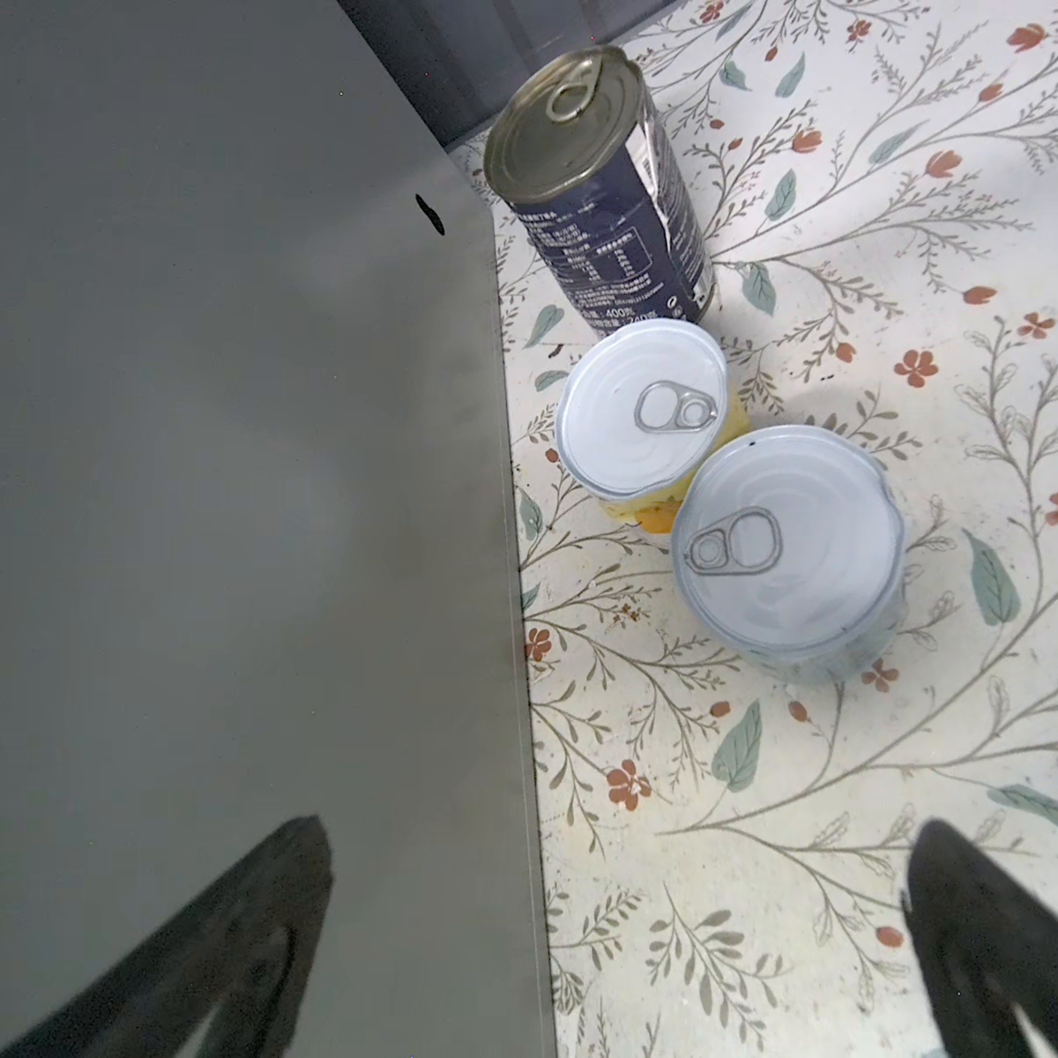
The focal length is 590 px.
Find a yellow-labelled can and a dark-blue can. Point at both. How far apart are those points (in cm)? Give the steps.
Yellow-labelled can: pixel (644, 413), depth ≈ 23.7 cm
Dark-blue can: pixel (607, 201), depth ≈ 24.0 cm
Offset in the image plane ≈ 8.2 cm
Depth offset = 24.0 − 23.7 = 0.3 cm
Straight-line distance = √(offset in the image plane² + depth offset²) = √(8.2² + 0.3²) = 8.2 cm
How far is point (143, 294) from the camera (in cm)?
16.3
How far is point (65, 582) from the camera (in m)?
0.128
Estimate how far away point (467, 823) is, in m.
0.221
